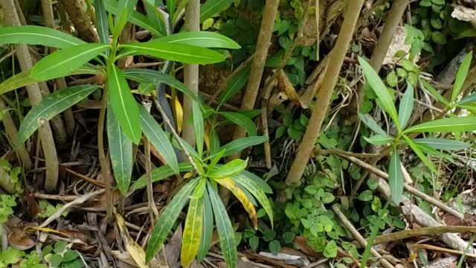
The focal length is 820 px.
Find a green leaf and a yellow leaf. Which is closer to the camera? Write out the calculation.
Green leaf: at (175, 52), depth ≈ 112.1 cm
Yellow leaf: at (240, 198), depth ≈ 131.0 cm
Depths: 112.1 < 131.0
Closer: green leaf
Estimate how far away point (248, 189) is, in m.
1.332
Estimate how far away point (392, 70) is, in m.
1.552
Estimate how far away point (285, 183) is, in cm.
151.5
